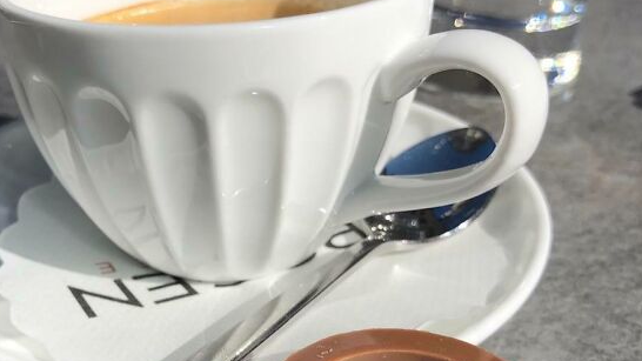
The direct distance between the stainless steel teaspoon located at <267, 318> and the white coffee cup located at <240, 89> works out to 1.8 inches.
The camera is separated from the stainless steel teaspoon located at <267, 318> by 11.2 inches.
